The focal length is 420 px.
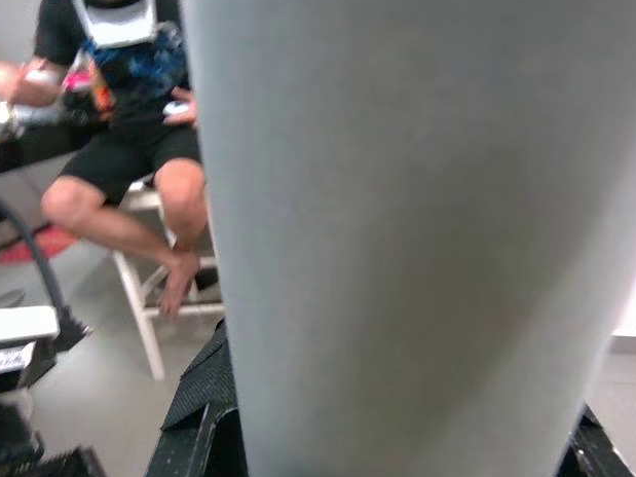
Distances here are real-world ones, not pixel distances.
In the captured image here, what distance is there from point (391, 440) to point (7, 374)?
0.200m

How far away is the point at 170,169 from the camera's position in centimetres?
107.4

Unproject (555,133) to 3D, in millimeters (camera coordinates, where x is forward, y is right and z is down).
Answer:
(40, 24, -10)

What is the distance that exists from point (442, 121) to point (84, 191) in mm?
1184

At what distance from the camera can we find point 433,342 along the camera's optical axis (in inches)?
1.92

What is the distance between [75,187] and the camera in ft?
3.419

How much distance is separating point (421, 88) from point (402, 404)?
3.8cm

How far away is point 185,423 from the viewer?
0.214 ft

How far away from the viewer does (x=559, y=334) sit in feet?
0.163

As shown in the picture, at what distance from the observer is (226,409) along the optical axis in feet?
0.213

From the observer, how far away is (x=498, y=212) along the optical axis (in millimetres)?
43

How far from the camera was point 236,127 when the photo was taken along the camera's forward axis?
47mm

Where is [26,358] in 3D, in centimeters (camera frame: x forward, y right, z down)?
(18.7, -13.2, 5.4)

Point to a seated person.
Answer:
[124, 150]

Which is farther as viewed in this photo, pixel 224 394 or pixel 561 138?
pixel 224 394

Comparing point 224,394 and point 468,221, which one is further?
point 224,394
